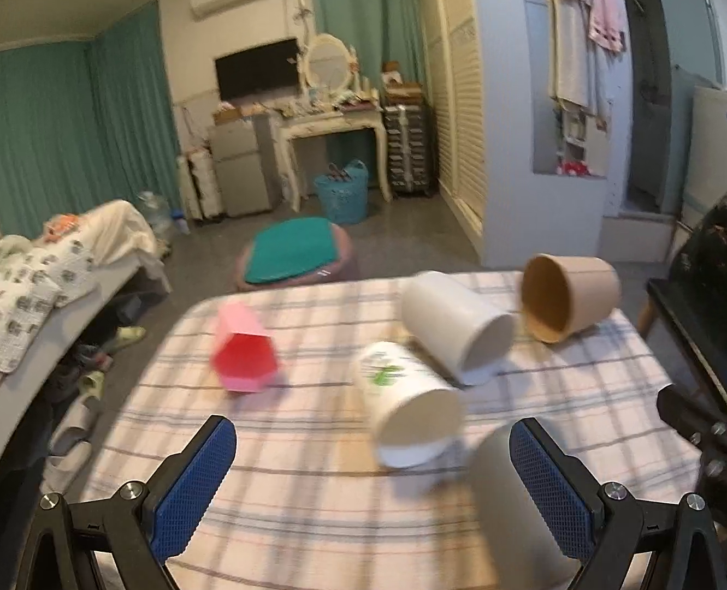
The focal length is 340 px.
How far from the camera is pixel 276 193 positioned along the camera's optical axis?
105.84 inches

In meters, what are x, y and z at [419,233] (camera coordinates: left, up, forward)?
(-0.318, 0.358, 1.901)

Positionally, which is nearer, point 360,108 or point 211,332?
point 211,332

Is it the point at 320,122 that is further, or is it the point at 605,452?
the point at 320,122

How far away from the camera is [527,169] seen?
1.19 meters

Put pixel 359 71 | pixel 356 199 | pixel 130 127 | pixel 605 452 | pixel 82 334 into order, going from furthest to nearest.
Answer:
pixel 130 127 → pixel 359 71 → pixel 356 199 → pixel 82 334 → pixel 605 452

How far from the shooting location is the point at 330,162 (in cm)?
256.7

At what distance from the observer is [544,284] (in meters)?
0.33

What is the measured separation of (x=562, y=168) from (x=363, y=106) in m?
1.44

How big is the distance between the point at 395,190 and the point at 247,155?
1168 mm

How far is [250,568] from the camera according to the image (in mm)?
160

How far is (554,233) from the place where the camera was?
1334 millimetres

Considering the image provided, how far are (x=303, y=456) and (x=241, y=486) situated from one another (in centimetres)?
5.7

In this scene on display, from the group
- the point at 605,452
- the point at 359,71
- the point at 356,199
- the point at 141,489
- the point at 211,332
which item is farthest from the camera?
the point at 359,71

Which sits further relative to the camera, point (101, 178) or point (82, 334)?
point (101, 178)

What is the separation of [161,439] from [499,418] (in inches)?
12.27

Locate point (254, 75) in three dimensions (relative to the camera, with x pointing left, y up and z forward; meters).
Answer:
(0.895, 1.838, 2.246)

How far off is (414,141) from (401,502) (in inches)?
93.45

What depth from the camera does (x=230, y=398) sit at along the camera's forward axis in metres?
0.30

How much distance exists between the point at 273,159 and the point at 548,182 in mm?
2148

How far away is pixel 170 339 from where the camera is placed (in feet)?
1.32

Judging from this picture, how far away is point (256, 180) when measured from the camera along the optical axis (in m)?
2.47

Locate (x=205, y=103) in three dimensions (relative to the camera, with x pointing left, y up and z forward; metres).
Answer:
(1.400, 1.734, 2.413)
